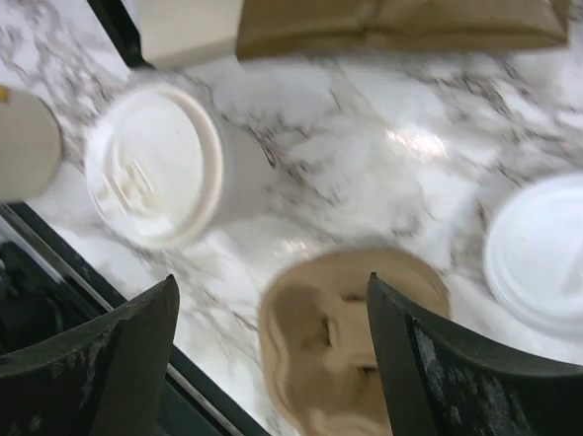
> Which of the lid near (x=542, y=252) or the brown pulp cup carrier near (x=322, y=380) is nearest the gripper's fingertips?
the brown pulp cup carrier
